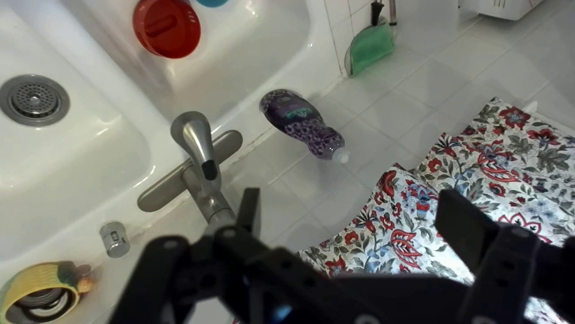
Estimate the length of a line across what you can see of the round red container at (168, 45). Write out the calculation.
Actual size: about 13.2 cm
Edges: (133, 29), (200, 29)
Size in the image = 200 - 133 = 67 px
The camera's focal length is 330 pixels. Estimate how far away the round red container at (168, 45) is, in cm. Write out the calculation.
Distance from the camera = focal length * actual size / size in the image = 330 * 13.2 / 67 = 65.0 cm
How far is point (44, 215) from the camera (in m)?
0.676
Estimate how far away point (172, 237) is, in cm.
10.9
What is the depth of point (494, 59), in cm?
69.8
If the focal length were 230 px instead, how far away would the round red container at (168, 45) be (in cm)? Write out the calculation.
Distance from the camera = focal length * actual size / size in the image = 230 * 13.2 / 67 = 45.3 cm
